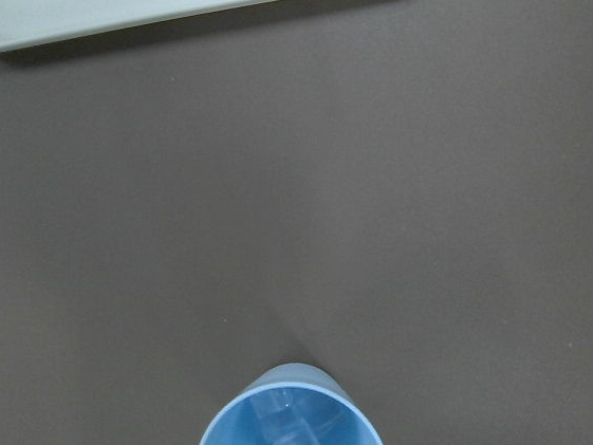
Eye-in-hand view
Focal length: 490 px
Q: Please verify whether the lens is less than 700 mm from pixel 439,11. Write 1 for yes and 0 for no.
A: 1
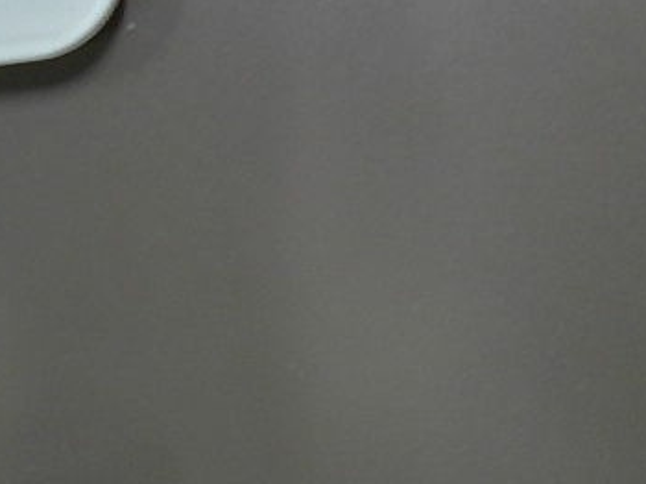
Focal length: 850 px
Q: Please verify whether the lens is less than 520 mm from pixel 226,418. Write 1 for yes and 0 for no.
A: 1
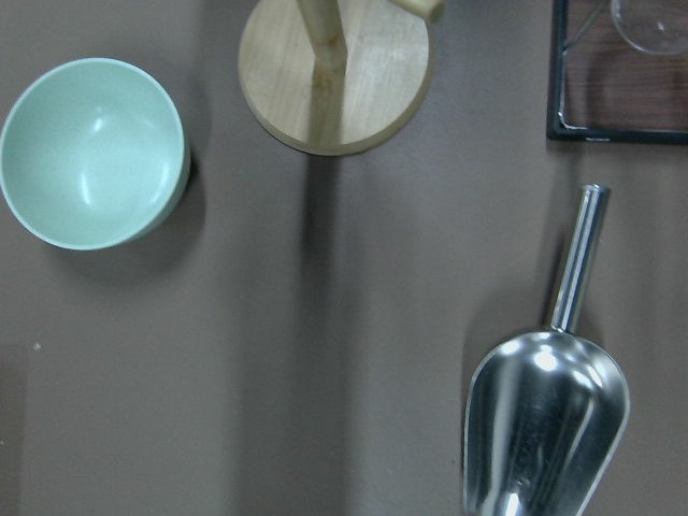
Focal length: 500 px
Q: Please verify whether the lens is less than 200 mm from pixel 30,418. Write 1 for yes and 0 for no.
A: 0
